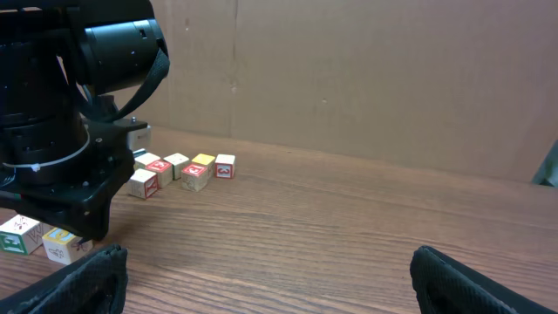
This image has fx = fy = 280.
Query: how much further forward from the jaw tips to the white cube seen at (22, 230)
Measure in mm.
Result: 158 millimeters
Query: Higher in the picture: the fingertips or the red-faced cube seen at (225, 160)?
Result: The red-faced cube seen at (225, 160)
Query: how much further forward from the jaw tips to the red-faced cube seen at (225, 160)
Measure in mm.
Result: 357 millimeters
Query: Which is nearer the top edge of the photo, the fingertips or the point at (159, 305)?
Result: The fingertips
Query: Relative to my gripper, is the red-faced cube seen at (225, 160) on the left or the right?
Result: Left
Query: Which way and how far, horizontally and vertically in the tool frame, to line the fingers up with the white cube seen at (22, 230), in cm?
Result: Left: 26.4 centimeters; down: 12.0 centimeters
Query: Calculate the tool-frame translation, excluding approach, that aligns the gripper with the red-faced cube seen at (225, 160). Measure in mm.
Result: Left: 88 millimeters; down: 133 millimeters
